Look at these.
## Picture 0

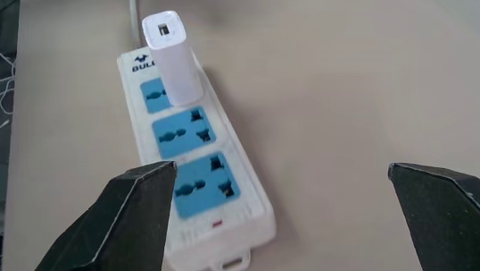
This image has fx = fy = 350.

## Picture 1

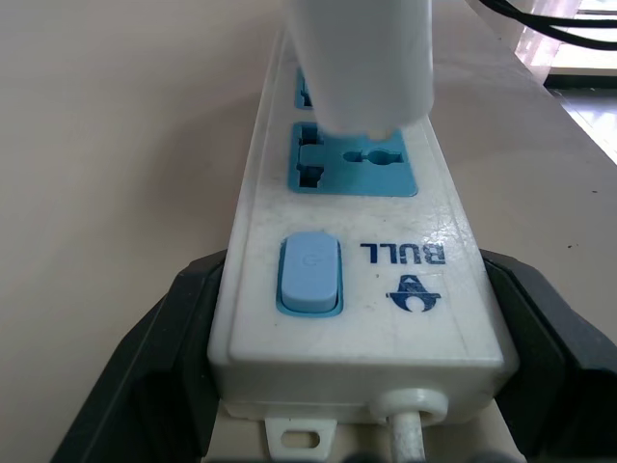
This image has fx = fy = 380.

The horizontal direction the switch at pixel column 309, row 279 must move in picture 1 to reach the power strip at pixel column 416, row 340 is right.
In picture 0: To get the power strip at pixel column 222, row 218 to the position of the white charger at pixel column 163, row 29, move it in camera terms 39 millimeters left, 107 millimeters up and 31 millimeters forward.
